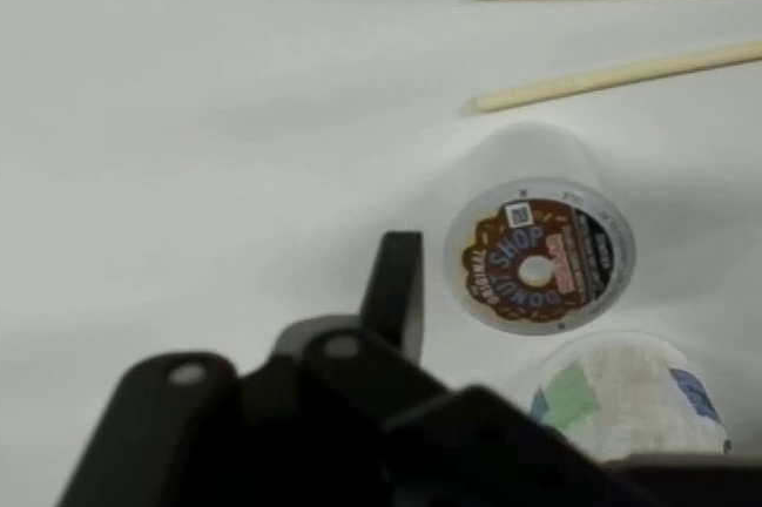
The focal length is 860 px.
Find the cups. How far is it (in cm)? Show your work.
Pixel: (627, 397)
Opposite edges: (528, 401), (708, 390)
Apparent size = sqrt((708 - 528)^2 + (401 - 390)^2) = 180 px
Actual size ≈ 5.8 cm
Depth = focal length * actual size / apparent size = 860 * 5.8 / 180 = 27.7 cm
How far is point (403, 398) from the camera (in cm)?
10.0
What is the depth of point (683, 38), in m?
0.240
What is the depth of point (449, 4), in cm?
23.5
